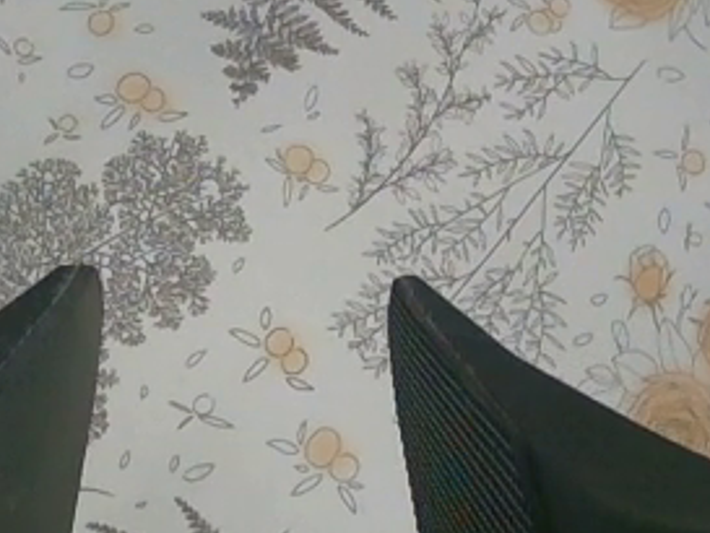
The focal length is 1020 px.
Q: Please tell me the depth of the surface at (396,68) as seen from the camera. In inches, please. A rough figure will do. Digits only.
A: 14
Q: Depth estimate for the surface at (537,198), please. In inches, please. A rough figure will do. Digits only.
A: 14
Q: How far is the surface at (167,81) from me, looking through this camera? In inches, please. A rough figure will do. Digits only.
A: 13
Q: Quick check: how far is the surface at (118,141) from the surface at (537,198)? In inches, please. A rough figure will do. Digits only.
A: 6
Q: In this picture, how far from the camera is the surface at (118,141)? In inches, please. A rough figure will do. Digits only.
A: 13
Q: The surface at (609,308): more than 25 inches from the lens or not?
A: no
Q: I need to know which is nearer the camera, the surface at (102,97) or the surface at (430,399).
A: surface at (430,399)
